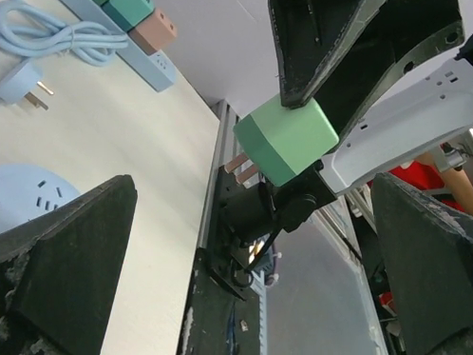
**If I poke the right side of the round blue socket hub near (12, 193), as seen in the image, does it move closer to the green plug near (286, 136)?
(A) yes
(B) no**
(B) no

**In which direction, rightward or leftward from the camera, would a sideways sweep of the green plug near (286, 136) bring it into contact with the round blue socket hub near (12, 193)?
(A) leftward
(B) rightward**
(A) leftward

